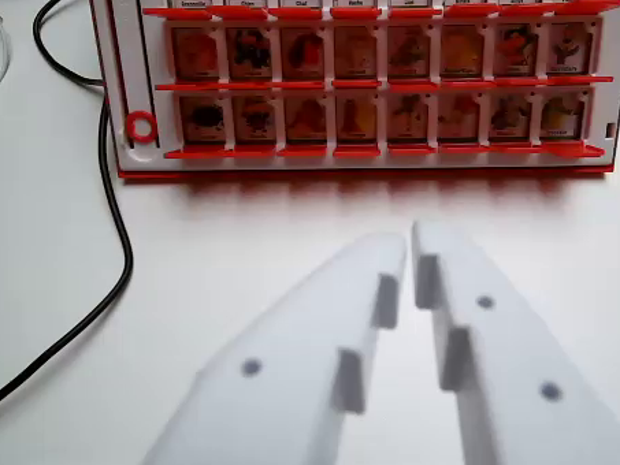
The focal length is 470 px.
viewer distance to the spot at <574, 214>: 27.4 cm.
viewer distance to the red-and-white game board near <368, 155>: 27.6 cm.
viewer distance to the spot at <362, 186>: 29.7 cm.
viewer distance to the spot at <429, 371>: 24.6 cm.
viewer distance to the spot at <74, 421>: 25.6 cm.
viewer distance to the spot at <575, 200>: 27.7 cm.
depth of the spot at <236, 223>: 29.4 cm.
